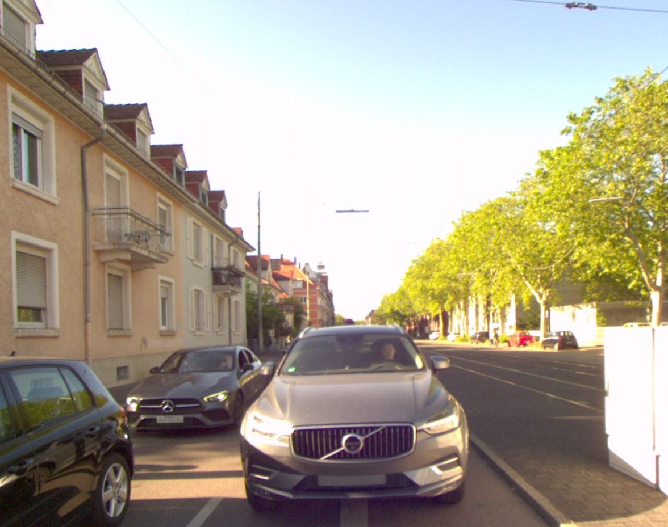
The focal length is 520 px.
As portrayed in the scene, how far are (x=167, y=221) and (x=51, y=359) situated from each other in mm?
9842

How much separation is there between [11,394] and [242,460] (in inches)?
65.8

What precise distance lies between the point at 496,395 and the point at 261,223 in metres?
30.1

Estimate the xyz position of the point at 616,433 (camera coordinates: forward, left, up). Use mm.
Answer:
(4783, -2764, -1655)

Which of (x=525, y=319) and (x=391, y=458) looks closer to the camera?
(x=391, y=458)

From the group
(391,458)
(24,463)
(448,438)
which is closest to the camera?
(24,463)

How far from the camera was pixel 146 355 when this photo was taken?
17.9m

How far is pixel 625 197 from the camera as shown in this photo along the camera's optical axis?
92.6 feet

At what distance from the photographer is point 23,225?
469 inches

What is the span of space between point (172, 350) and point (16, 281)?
9.42 meters

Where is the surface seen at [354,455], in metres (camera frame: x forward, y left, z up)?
(3.66, -0.15, -1.42)

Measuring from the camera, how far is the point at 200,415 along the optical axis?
25.8 feet

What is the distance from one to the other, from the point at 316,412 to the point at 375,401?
0.58 meters

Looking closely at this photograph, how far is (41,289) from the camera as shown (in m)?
12.7

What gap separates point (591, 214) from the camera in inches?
1076

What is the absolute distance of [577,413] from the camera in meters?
8.89

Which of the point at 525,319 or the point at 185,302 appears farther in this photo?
the point at 525,319

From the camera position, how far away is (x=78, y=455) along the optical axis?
3.75 m

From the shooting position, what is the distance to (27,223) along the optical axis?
12.1m

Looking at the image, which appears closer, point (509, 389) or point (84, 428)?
point (84, 428)

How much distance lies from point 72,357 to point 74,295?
1.61 meters

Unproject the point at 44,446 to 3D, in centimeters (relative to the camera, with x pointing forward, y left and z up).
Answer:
(386, 221, -140)

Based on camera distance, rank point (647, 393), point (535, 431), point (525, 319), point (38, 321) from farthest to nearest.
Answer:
point (525, 319) > point (38, 321) > point (535, 431) > point (647, 393)
